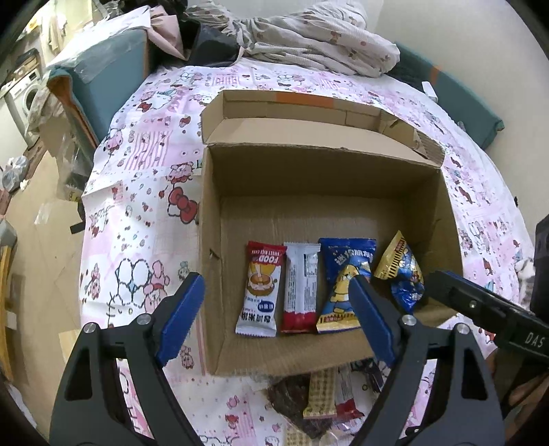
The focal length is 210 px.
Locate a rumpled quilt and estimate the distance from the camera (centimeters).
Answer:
(309,45), 64.4 centimeters

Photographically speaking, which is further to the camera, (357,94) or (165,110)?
(357,94)

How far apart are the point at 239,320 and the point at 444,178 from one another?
1.003ft

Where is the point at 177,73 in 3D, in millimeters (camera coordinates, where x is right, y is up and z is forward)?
(-336, 501, 535)

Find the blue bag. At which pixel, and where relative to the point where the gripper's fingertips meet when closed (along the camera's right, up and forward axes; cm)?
(343, 285), offset (7.5, -3.7, 8.8)

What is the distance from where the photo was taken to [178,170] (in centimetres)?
31.2

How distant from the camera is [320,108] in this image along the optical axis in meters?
0.321

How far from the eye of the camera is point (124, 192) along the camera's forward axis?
0.901 feet

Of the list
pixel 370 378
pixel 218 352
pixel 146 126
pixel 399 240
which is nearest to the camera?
pixel 218 352

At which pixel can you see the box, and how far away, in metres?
(319, 178), 0.237 metres

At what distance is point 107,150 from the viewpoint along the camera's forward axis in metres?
0.314

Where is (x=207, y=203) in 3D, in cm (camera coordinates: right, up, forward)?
(-5.6, 1.4, 16.7)

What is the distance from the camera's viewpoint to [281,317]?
222 millimetres

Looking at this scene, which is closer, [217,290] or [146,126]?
[217,290]

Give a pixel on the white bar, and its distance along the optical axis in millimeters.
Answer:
[302,288], 229 millimeters

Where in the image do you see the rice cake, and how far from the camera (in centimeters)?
[261,292], 22.0 centimeters

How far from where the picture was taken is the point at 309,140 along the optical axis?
192 millimetres

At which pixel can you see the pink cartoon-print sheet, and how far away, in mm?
(137, 192), 276 mm

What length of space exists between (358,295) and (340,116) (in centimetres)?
33.0

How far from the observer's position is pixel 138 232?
0.832 ft

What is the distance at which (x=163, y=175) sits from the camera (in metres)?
0.300

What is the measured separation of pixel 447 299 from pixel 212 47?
0.898 meters

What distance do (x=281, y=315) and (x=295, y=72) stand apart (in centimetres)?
77.0
